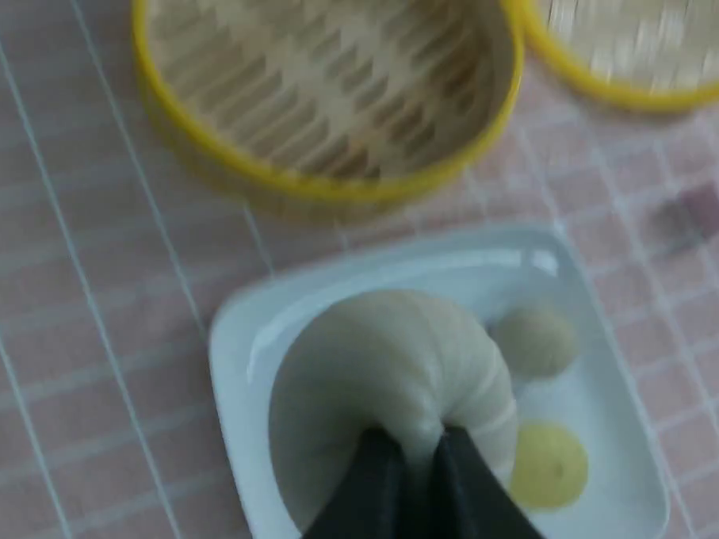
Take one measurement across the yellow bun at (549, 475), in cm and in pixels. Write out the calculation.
Physical size ≈ 4.6 cm
Edge pixels: (549, 422), (549, 509)
Apparent size = 509 - 422 = 87 px
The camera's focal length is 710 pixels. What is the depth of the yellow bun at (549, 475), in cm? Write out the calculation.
Depth = focal length * physical size / apparent size = 710 * 4.6 / 87 = 37.5 cm
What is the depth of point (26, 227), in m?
0.364
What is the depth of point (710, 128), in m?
0.509
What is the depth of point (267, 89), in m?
0.390
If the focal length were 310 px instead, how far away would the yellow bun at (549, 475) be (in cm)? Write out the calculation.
Depth = focal length * physical size / apparent size = 310 * 4.6 / 87 = 16.4 cm
